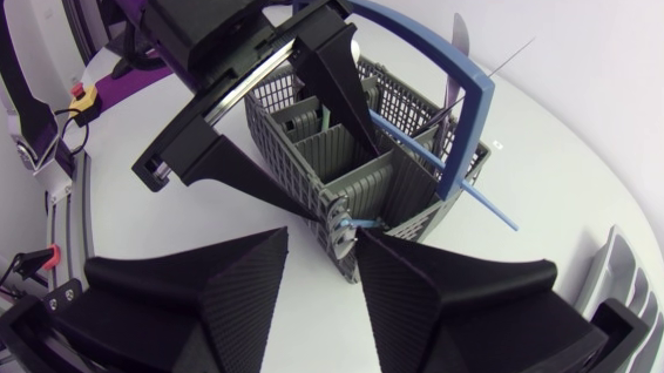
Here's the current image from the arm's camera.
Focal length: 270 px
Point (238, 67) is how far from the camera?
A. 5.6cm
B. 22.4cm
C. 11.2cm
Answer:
C. 11.2cm
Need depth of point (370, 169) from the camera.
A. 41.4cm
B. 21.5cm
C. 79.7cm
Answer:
B. 21.5cm
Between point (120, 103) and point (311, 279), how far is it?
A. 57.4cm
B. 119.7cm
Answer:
A. 57.4cm
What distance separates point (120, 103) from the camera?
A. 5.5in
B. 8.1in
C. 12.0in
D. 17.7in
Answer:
D. 17.7in
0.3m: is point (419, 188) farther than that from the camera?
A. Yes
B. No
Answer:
B. No
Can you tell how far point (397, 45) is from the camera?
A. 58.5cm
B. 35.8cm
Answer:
A. 58.5cm
